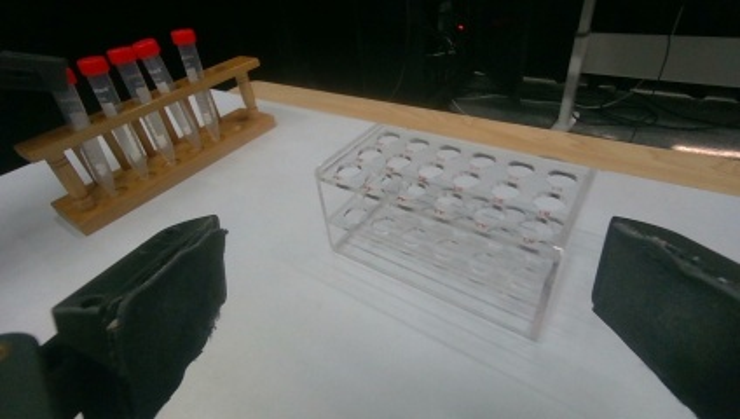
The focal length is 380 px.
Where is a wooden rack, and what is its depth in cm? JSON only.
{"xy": [86, 206], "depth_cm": 34.8}
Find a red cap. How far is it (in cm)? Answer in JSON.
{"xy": [93, 65], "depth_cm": 31.9}
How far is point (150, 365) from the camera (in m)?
0.062
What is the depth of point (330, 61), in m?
1.579
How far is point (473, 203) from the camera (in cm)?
21.3
